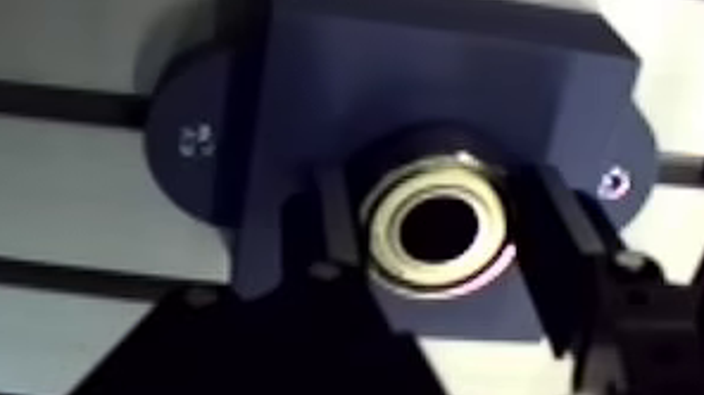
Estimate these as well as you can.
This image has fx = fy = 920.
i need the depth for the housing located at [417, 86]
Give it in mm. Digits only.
174
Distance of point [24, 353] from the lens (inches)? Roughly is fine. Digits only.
9
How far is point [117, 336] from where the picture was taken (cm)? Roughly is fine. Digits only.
23
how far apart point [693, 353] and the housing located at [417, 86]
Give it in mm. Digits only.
82
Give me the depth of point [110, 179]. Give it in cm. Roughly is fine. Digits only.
21
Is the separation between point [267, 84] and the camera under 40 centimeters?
Yes.
